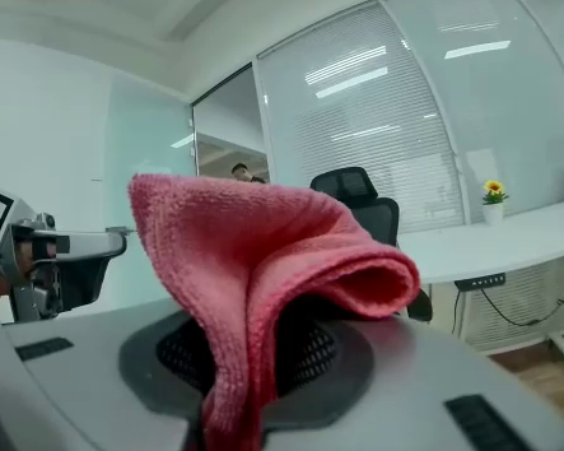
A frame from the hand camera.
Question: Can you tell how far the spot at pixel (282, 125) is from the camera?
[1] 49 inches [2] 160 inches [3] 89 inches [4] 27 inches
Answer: 1

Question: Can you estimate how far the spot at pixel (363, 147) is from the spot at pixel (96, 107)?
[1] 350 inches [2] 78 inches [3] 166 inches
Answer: 2

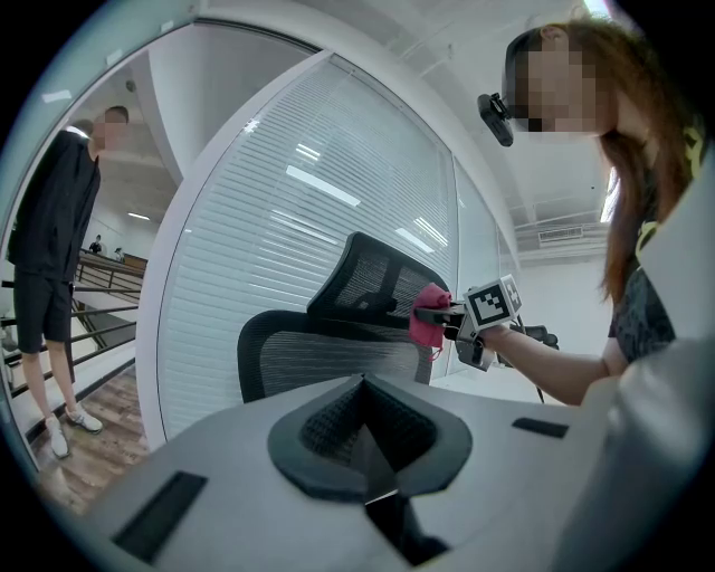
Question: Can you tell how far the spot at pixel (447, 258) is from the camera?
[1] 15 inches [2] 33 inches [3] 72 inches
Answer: 2

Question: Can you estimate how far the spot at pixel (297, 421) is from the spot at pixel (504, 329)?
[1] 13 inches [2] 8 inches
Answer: 1

